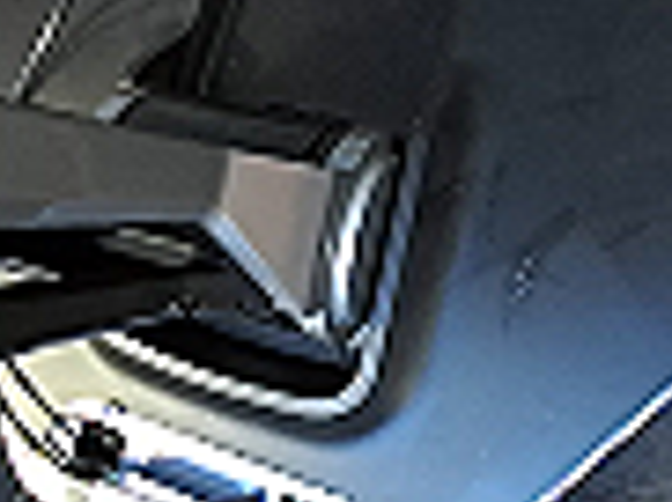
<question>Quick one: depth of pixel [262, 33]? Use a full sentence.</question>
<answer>Along the camera's viewing axis, pixel [262, 33] is 480 millimeters out.</answer>
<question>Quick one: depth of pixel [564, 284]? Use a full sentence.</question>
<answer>Along the camera's viewing axis, pixel [564, 284] is 369 millimeters out.</answer>
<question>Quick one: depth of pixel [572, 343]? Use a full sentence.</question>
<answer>Along the camera's viewing axis, pixel [572, 343] is 367 millimeters out.</answer>
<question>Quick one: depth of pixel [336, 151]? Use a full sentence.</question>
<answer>Along the camera's viewing axis, pixel [336, 151] is 339 millimeters out.</answer>
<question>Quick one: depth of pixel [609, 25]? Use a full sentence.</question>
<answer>Along the camera's viewing axis, pixel [609, 25] is 368 millimeters out.</answer>
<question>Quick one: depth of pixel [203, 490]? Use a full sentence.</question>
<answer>Along the camera's viewing axis, pixel [203, 490] is 434 millimeters out.</answer>
